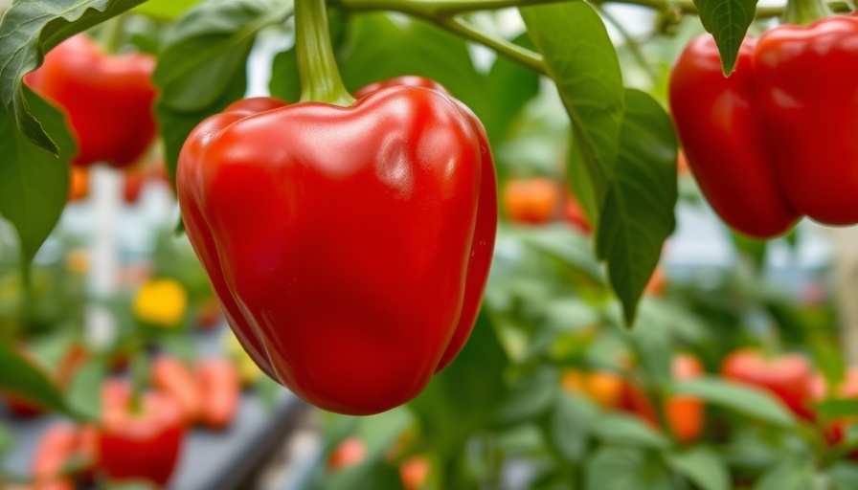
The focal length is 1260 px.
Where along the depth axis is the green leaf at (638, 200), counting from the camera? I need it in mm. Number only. 387
